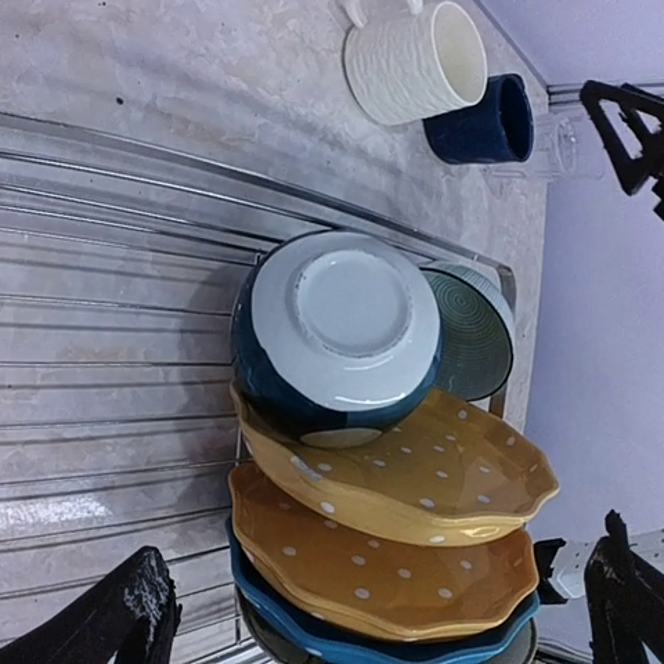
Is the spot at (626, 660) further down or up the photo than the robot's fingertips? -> Down.
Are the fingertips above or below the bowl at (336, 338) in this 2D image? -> Below.
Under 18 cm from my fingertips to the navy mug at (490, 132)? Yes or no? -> No.
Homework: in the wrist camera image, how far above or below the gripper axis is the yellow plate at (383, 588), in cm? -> 13.5 cm down.
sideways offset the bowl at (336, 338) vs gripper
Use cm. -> 1.5 cm left.
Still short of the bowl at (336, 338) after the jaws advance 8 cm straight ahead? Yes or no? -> Yes.
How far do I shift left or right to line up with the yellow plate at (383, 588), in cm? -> 0.6 cm right.
